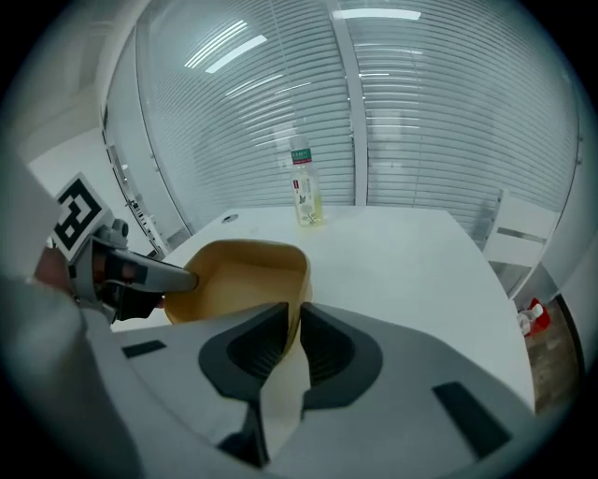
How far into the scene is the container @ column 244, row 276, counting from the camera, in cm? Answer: 17.8 cm
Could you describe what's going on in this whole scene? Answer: A wide fisheye view shows a white table in a room with glass panels and closed blinds. A clear bottle with a green label stands toward the back of the table, and a yellowish-tan open container is at the front left. Gripper fingers show in the foreground, and another gripper with a black-and-white marker is on the left.
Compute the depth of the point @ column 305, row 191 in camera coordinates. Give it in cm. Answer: 28.1 cm
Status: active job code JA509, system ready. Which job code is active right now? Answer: JA509
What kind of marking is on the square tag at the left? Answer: It has a blocky black-and-white pattern, like a fiducial marker.
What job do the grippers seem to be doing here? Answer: Handling an open container
